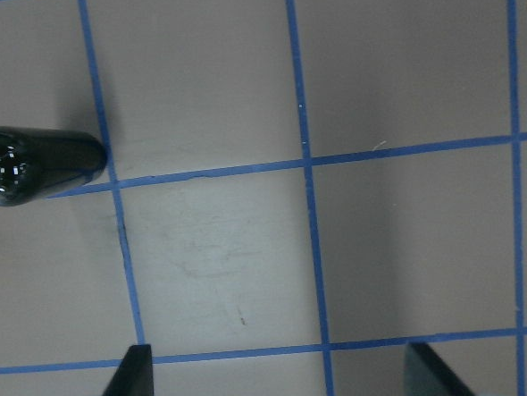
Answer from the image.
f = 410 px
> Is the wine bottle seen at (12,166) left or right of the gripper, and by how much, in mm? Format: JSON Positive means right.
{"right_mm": -213}
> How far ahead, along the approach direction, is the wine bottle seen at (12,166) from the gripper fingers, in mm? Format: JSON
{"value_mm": 205}
